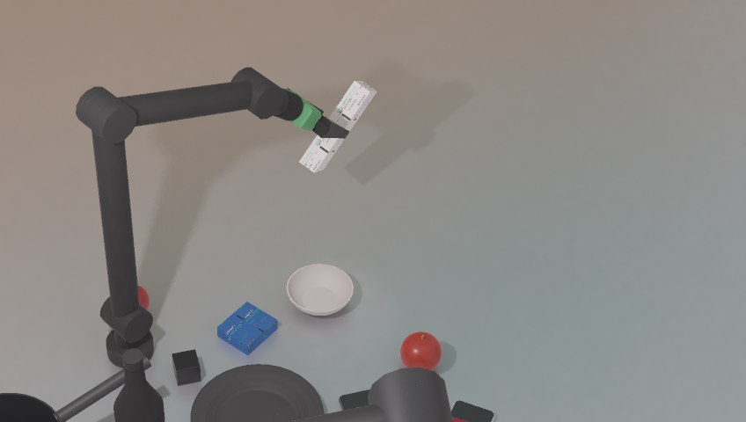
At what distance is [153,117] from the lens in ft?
6.726

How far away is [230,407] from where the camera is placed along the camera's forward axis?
2.290 m

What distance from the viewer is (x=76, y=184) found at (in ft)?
8.847

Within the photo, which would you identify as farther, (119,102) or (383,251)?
(383,251)

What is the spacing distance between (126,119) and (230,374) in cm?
54.7

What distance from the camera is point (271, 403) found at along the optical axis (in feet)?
7.543

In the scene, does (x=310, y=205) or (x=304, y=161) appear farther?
(x=310, y=205)

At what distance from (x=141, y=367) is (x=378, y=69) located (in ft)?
4.054

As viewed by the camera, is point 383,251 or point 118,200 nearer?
point 118,200

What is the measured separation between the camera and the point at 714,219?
270.3 centimetres

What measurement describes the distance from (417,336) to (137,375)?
55.8cm

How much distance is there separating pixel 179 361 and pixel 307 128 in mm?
461

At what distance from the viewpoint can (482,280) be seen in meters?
2.548

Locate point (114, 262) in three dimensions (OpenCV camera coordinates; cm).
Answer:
(-42.4, 8.4, 219.3)

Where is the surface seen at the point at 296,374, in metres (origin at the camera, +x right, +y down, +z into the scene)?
(-0.134, 0.286, 2.331)

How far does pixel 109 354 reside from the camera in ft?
7.684

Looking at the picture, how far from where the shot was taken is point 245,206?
267.0cm

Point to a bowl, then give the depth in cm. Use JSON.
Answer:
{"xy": [319, 289], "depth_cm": 250.4}
